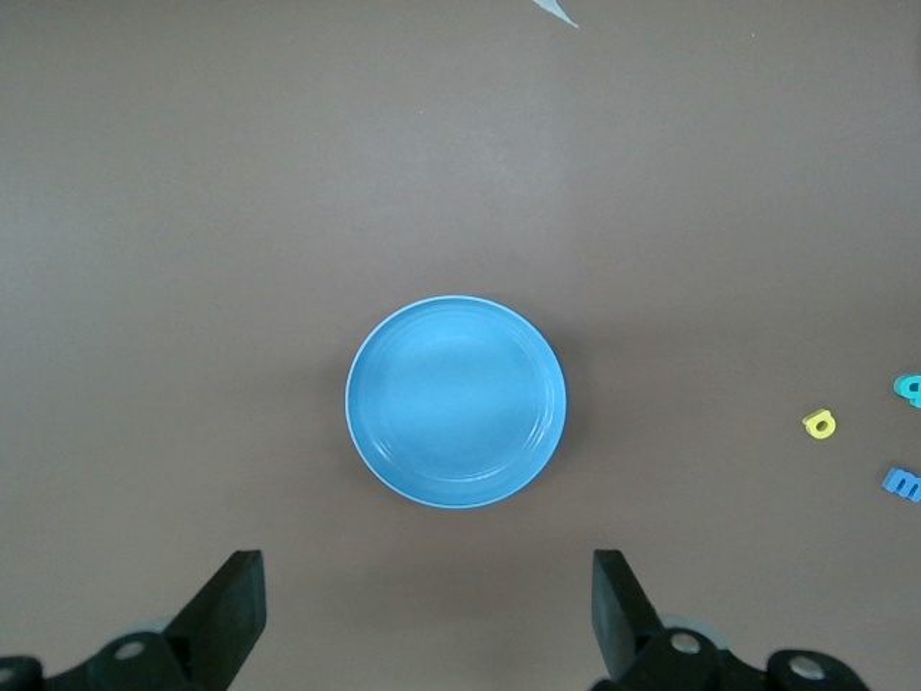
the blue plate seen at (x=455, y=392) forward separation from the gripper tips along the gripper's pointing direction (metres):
0.35
